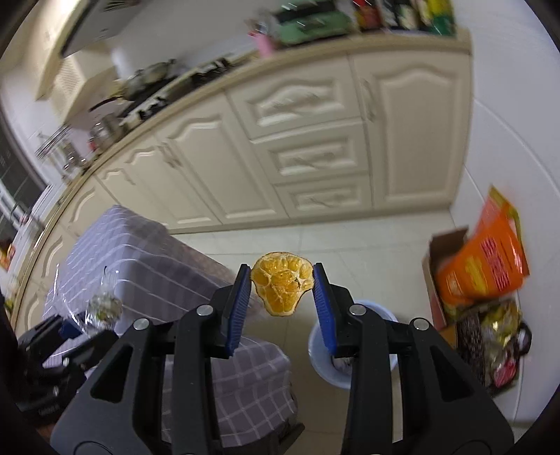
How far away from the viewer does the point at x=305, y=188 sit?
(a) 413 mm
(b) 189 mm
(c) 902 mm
c

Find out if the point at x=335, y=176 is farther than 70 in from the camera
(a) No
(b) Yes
a

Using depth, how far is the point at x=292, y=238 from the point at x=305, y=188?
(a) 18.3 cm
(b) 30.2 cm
b

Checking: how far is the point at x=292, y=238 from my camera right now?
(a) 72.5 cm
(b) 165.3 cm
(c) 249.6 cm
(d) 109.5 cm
d

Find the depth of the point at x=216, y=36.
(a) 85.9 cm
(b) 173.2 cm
a

